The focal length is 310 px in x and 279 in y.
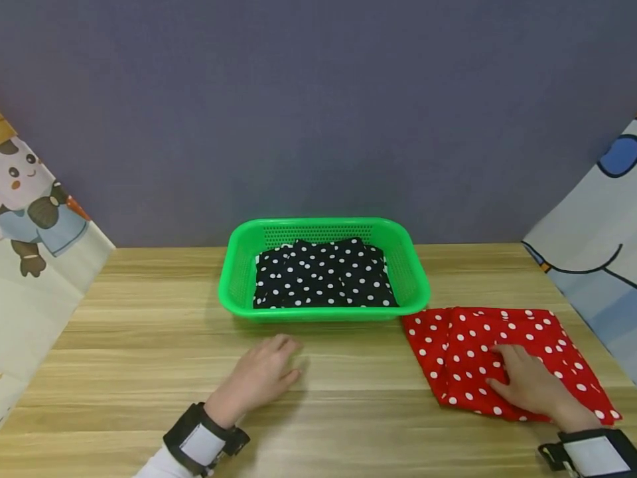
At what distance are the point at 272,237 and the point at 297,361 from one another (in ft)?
1.00

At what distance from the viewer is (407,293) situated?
60.0cm

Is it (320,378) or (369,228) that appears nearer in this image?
(320,378)

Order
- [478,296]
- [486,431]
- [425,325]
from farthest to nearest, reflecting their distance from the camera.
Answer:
[478,296]
[425,325]
[486,431]

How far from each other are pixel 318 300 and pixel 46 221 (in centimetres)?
52.1

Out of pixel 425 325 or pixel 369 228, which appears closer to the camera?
pixel 425 325

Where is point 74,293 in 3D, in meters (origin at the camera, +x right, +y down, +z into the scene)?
(-0.485, 0.122, 0.586)

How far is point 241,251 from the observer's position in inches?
25.47

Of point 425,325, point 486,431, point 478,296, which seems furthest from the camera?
point 478,296

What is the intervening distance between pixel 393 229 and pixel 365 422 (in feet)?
1.27

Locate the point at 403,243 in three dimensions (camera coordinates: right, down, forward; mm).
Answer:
(168, 11, 635)

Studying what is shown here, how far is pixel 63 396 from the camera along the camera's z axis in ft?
1.54

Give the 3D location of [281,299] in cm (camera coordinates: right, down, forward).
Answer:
(-7.0, 12.5, 57.1)

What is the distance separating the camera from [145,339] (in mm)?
553

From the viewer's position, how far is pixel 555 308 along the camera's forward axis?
2.097 feet

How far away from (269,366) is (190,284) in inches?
13.22

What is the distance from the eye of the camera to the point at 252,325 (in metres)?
0.59

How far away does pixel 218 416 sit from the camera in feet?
1.16

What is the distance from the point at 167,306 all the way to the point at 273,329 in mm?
226

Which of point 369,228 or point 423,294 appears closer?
point 423,294

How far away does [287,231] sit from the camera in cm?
70.1

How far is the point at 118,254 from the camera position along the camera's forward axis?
70.6 cm

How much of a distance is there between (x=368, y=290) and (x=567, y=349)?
1.167 feet
